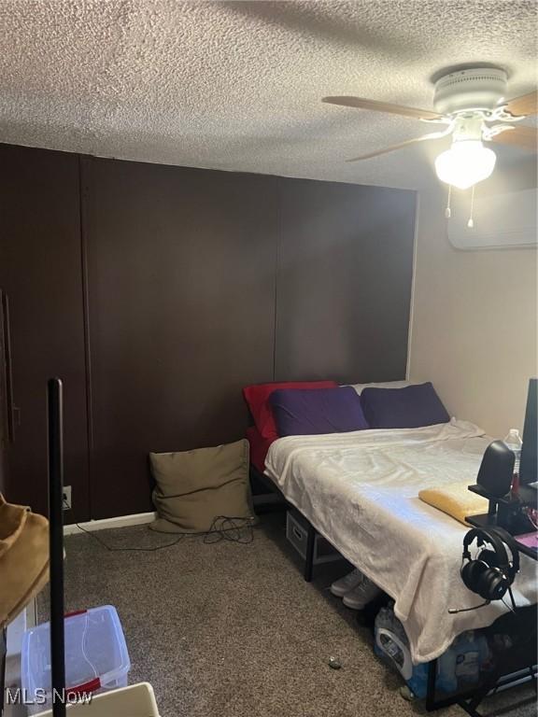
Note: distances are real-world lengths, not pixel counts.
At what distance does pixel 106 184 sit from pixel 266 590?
2.39 meters

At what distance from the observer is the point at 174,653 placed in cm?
217

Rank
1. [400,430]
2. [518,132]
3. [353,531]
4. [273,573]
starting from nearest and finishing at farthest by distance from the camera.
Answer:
1. [518,132]
2. [353,531]
3. [273,573]
4. [400,430]

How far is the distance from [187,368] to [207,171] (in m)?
1.23

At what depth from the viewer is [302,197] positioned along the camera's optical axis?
136 inches

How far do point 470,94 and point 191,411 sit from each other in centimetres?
235

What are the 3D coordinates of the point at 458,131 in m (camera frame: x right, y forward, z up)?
(0.65, 1.79, 0.78)

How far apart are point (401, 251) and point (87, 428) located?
2.46 meters

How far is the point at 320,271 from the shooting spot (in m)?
3.55

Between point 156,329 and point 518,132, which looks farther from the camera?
point 156,329

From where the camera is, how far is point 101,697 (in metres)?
1.54

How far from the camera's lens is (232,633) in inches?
90.7

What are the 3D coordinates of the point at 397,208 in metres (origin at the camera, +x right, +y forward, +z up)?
(0.92, 3.71, 1.07)

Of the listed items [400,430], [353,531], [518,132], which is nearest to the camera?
[518,132]

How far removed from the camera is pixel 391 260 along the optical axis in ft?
12.3

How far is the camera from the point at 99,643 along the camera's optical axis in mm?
1902

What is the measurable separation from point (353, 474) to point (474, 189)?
6.40 ft

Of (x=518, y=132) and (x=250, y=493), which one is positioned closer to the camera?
(x=518, y=132)

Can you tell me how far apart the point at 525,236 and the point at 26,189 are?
275 centimetres

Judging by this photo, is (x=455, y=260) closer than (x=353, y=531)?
No

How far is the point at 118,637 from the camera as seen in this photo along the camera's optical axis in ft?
6.25

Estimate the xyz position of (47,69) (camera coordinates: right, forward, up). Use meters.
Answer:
(-0.74, 1.74, 0.96)

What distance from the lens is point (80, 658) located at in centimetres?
183
